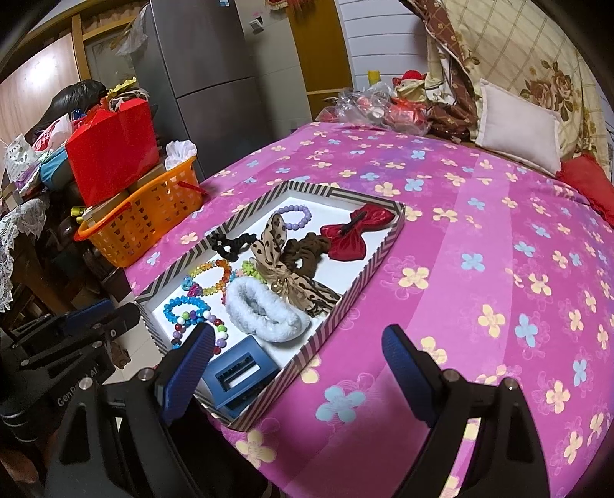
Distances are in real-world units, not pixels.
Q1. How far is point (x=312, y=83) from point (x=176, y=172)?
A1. 1222 mm

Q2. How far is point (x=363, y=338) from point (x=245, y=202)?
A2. 364 mm

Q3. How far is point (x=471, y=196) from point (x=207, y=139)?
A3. 1210 mm

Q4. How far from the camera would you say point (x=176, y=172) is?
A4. 407 mm

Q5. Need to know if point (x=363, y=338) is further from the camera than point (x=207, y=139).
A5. no

